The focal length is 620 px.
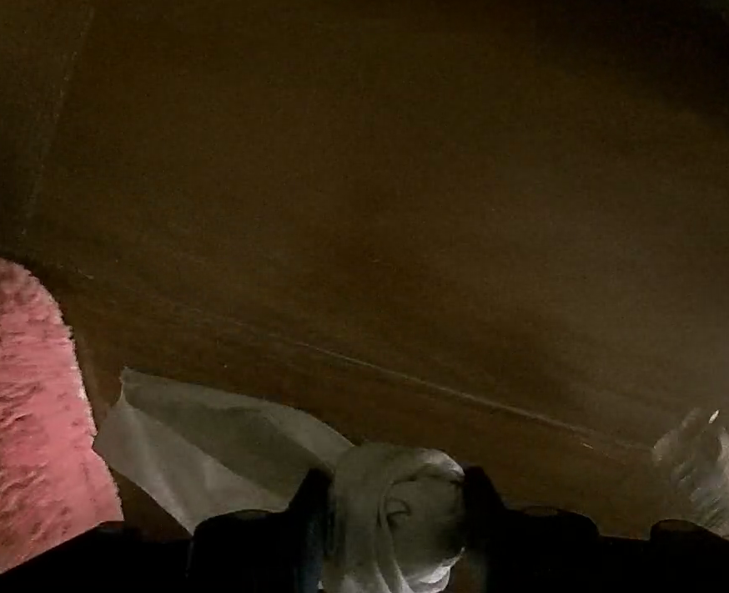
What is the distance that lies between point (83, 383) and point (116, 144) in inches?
5.31

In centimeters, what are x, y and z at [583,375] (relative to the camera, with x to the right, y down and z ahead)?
(12.0, 4.2, 32.2)

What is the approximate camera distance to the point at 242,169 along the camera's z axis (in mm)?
310

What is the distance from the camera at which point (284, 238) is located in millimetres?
314

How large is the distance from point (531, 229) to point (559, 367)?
7.6 cm

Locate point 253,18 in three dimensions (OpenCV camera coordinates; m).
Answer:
(-0.059, -0.145, 0.298)

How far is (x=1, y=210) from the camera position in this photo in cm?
31.3

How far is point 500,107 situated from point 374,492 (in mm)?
235

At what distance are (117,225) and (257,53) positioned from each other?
11.7 cm

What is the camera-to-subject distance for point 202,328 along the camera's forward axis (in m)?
0.32

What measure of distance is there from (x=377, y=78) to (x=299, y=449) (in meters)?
0.22

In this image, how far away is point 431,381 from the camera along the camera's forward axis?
324mm

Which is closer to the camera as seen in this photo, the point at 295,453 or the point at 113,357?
the point at 295,453

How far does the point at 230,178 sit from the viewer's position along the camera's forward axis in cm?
31.0

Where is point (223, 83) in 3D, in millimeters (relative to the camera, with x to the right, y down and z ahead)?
(-74, -110, 303)

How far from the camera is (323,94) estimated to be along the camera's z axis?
304mm

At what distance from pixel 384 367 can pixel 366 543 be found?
0.20 m

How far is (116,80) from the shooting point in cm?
30.3

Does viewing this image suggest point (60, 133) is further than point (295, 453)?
Yes

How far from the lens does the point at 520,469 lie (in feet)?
1.08
